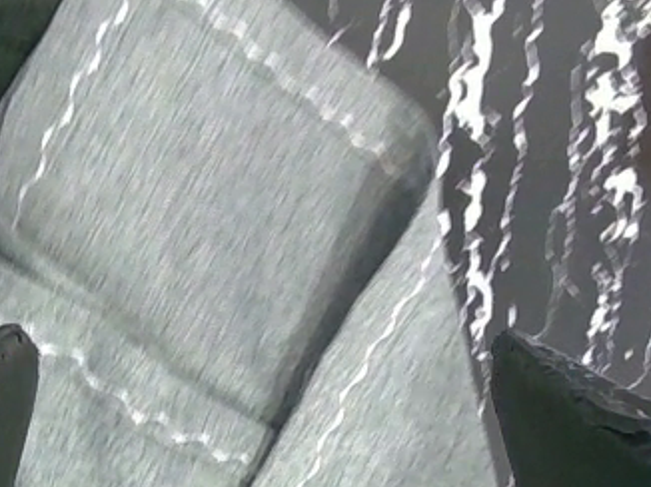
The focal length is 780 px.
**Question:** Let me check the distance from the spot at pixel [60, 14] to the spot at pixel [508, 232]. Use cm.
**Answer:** It's about 24.9 centimeters.

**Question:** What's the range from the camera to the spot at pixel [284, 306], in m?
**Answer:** The spot at pixel [284, 306] sits about 0.341 meters away.

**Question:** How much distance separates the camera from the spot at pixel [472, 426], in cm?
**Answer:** 36.8 centimeters.

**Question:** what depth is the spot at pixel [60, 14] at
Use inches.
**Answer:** Somewhere near 11.1 inches.

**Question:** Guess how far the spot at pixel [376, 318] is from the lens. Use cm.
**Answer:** The spot at pixel [376, 318] sits about 33.9 centimeters away.

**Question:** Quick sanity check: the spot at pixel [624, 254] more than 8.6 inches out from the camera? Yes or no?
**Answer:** yes

